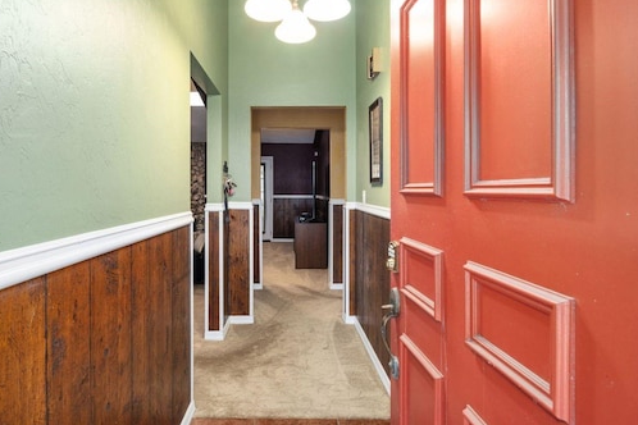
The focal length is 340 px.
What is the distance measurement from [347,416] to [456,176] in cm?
167

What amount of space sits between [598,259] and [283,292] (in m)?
3.88

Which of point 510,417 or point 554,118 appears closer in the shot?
point 554,118

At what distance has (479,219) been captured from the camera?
712 millimetres

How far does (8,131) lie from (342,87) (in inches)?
109

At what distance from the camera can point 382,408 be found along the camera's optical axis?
2019 mm

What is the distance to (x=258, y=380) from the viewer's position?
88.0 inches

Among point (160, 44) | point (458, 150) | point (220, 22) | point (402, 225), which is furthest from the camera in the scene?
point (220, 22)

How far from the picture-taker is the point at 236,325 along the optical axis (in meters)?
3.09

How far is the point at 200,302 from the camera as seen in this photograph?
3.69m

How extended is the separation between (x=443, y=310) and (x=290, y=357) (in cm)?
197

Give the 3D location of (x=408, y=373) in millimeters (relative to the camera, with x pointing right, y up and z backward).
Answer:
(254, -469, -1065)

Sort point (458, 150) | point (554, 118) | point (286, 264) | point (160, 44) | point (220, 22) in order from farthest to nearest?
point (286, 264)
point (220, 22)
point (160, 44)
point (458, 150)
point (554, 118)

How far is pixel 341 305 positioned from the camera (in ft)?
12.3

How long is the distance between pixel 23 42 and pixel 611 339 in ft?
3.50

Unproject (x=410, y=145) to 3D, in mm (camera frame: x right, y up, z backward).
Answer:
(262, 199, -1028)

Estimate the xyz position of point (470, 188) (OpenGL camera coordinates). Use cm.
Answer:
(30, 5, -73)

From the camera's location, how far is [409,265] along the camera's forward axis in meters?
1.04

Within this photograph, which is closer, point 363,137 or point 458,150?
point 458,150

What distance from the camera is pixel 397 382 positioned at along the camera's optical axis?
112 cm

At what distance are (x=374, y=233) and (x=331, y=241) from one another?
1.90m

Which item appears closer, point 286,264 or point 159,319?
point 159,319

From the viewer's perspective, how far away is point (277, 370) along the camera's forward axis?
2.37m
